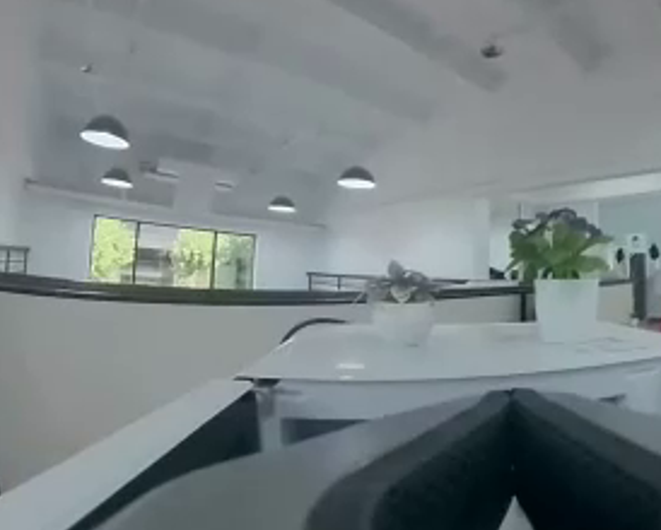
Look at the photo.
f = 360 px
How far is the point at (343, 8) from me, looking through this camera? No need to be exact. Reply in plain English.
Estimated at 3.0 meters.
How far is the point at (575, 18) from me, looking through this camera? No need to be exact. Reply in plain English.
Estimated at 2.3 meters.
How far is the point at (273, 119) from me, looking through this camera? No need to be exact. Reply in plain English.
Estimated at 5.4 meters.
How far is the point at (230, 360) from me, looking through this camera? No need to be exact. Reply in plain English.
Estimated at 0.9 meters.
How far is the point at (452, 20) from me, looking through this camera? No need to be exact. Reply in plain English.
Estimated at 2.9 meters.
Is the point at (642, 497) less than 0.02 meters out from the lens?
nope
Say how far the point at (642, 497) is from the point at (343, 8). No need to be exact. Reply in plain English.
I get 3.8 meters.
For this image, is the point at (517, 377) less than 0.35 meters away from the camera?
yep
